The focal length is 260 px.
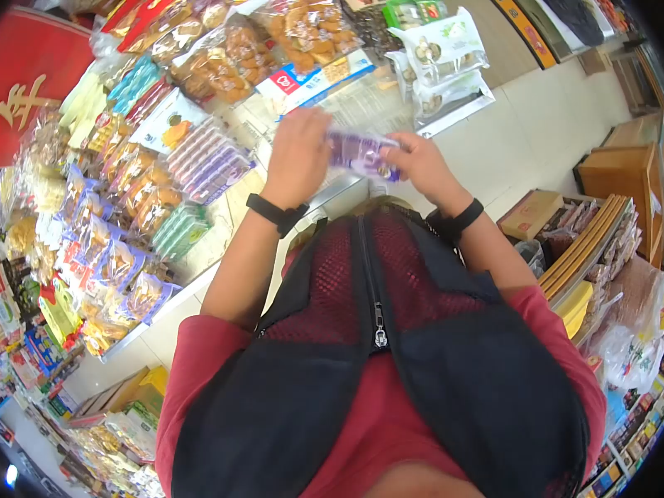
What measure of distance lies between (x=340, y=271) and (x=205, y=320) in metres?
0.186

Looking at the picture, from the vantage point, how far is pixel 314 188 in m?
0.341

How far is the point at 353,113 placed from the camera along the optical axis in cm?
50.5

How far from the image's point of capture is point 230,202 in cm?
55.7

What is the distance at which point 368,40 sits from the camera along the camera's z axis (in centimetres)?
41.6

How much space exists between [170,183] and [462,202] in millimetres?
567

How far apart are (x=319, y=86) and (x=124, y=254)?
57.5 centimetres

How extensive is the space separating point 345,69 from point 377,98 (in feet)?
0.331

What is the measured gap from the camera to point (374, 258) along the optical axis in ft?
0.874

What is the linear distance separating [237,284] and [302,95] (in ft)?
1.262

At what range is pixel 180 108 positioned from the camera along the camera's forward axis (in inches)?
15.39

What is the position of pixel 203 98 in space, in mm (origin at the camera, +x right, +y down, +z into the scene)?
(-293, -350, 462)

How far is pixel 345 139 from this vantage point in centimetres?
37.8

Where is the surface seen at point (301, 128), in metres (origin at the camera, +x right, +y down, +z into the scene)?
(-0.039, -0.160, 0.310)

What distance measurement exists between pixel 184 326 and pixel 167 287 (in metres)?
0.325

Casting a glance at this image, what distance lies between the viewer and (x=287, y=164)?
1.038 feet

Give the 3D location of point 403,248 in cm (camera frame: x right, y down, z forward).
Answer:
(8.1, -0.1, 28.0)

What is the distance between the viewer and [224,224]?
22.30 inches
